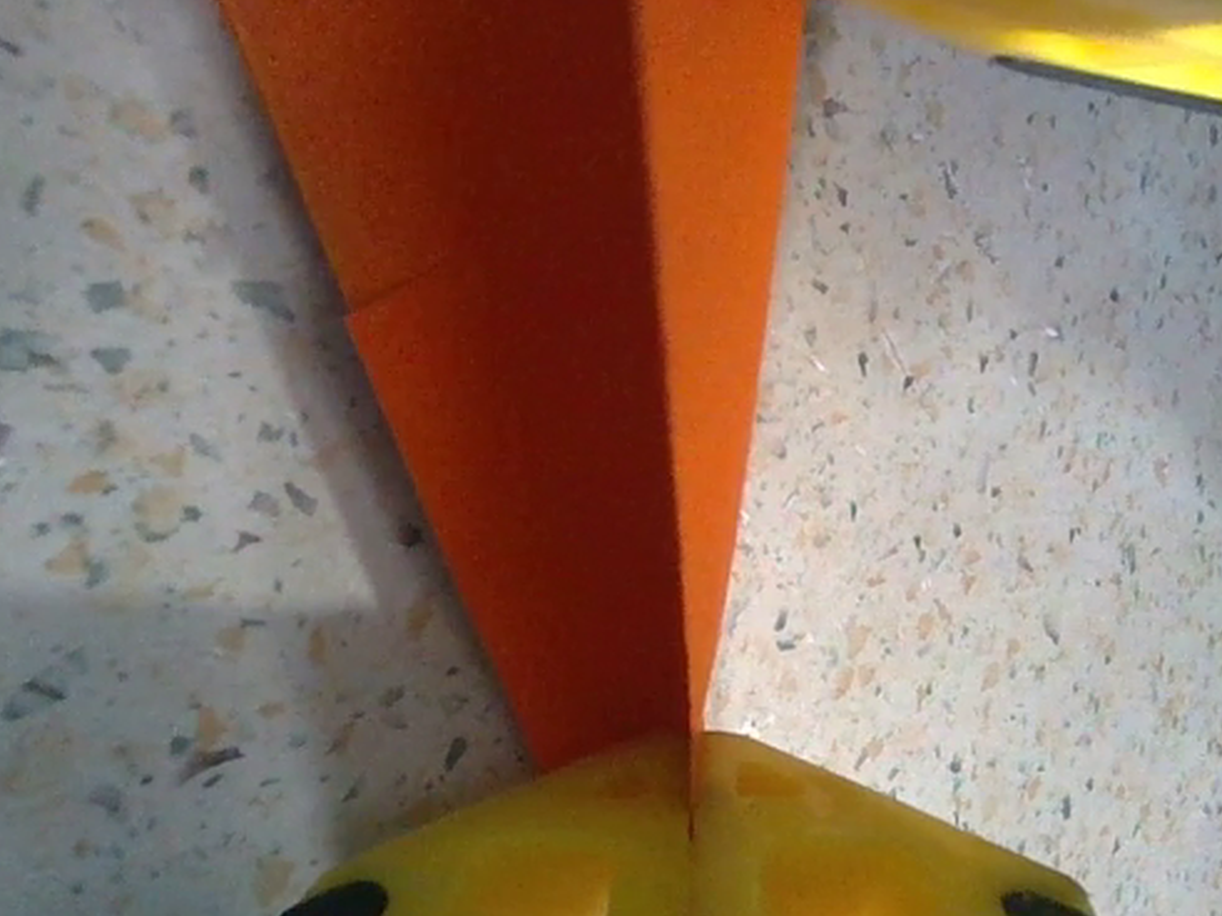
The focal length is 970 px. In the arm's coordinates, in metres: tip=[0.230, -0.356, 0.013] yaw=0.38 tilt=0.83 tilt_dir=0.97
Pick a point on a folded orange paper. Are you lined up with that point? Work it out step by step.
Folded orange paper: at (531, 334)
Where the gripper would land if lowered straight down: (664, 776)
Gap right in the image ≈ -0.019 m
Gap up in the image ≈ 0.042 m
Image right, in the arm's axes = (cos(yaw), sin(yaw)) = (cos(0.38), sin(0.38)) = (0.929, 0.371)
Image up, in the arm's axes = (-sin(yaw), cos(yaw)) = (-0.371, 0.929)
Move = gap right · image right + gap up · image up = -0.019 · (0.929, 0.371) + 0.042 · (-0.371, 0.929) = (-0.033, 0.032) m
Target = tip + move = (0.230, -0.356) + (-0.033, 0.032) = (0.197, -0.324) m
Length of the move = √((-0.033)² + 0.032²) = 0.046 m
Lined up (within 0.02 m)? 0.046 ≥ 0.02, so no
